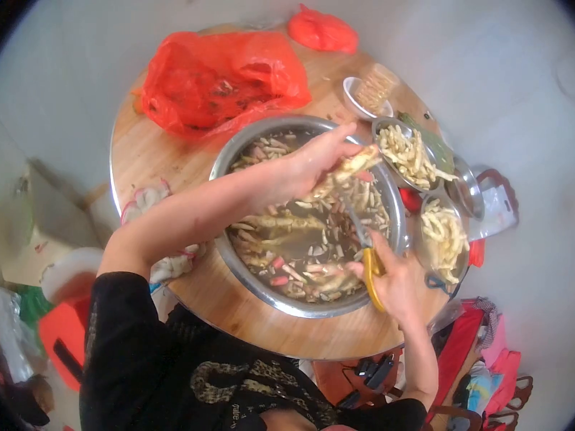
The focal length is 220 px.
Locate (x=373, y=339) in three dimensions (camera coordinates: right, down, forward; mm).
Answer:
(199, 289, 428)

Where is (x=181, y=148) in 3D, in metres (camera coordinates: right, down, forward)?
(-0.227, -0.144, 0.422)

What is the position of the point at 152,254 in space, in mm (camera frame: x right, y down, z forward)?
(-158, 44, 222)

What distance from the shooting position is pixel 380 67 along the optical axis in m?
0.514

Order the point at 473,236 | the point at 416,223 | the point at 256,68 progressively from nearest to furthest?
the point at 256,68 < the point at 416,223 < the point at 473,236

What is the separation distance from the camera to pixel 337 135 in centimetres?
27.0

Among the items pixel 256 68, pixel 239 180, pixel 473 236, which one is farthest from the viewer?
pixel 473 236

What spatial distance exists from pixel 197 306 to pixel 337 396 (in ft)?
2.313

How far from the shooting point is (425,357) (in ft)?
0.861

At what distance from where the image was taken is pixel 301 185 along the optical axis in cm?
28.0

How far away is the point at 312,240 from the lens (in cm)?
35.8

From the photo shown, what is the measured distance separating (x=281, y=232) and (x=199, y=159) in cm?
24.3

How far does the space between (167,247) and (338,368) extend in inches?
29.87

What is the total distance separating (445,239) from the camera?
46.5cm

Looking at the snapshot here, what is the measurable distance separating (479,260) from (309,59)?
1.315 metres

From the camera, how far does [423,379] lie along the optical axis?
0.256 meters

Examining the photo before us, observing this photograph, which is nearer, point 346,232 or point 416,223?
point 346,232

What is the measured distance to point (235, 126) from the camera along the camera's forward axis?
417 millimetres

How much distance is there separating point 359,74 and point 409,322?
892mm

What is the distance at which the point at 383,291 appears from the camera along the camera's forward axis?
28.5 centimetres

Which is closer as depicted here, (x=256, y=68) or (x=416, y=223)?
(x=256, y=68)

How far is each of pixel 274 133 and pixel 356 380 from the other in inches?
35.27
